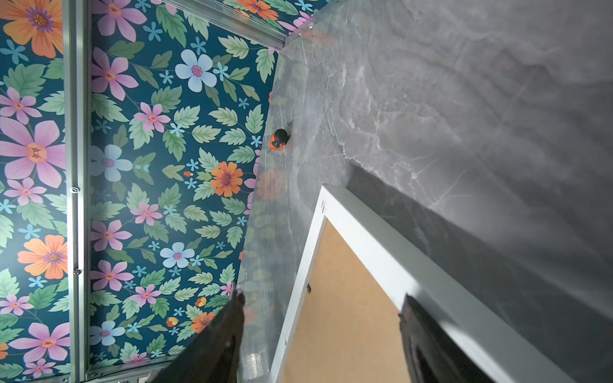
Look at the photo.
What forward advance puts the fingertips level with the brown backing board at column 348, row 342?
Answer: Around 25 millimeters
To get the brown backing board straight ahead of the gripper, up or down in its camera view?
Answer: Down
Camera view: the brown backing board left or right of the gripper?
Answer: Right
